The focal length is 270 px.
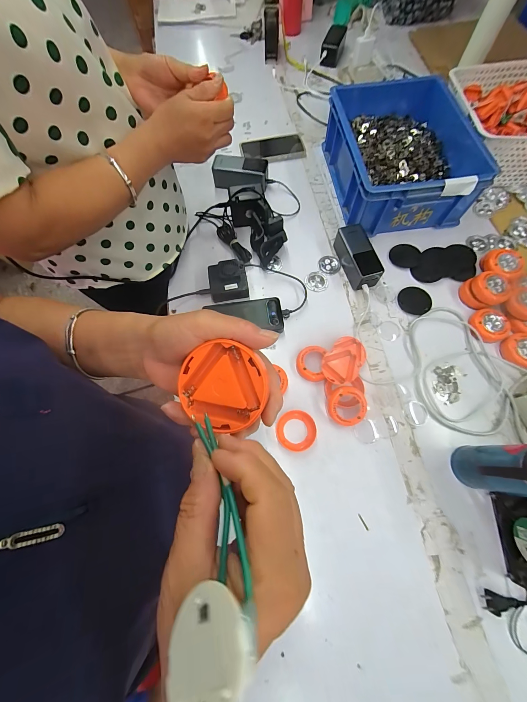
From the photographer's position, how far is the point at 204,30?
0.974 metres

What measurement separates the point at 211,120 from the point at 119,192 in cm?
17.0

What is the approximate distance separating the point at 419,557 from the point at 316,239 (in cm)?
61.8

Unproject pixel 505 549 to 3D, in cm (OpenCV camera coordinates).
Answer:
(36.2, 29.6, 40.3)

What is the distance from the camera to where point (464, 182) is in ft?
1.694

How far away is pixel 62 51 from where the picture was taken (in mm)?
295

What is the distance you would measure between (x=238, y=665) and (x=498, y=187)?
95.1 cm

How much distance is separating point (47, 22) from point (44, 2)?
0.023 m

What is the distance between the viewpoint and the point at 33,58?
0.275 m

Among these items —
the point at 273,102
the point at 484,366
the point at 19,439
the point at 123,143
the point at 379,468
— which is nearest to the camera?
the point at 19,439

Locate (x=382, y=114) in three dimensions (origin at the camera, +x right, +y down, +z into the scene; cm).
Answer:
(30.4, -60.6, 69.0)

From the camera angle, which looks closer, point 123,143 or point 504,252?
point 123,143

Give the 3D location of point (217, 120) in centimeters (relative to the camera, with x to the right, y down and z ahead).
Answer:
(-6.7, -33.9, 39.8)

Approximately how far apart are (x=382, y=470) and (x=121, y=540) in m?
0.396

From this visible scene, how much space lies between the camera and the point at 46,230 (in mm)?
324

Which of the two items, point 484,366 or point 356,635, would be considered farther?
point 484,366

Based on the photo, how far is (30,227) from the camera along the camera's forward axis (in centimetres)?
31.0

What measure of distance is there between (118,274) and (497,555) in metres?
0.773

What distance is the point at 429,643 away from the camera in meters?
0.370

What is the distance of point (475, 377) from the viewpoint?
0.497 meters

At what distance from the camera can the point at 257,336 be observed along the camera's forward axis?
0.643ft

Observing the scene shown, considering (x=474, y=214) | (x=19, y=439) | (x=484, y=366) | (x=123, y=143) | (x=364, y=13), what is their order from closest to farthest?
(x=19, y=439) < (x=123, y=143) < (x=484, y=366) < (x=474, y=214) < (x=364, y=13)

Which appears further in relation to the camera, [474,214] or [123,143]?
[474,214]
